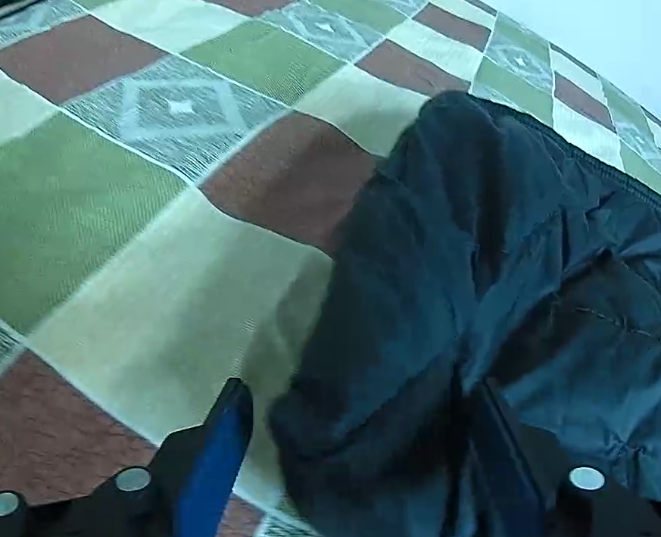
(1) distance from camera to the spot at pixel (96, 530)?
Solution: 2.3 in
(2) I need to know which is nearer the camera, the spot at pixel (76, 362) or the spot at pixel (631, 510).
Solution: the spot at pixel (631, 510)
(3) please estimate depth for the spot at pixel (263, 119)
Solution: 9.0 in
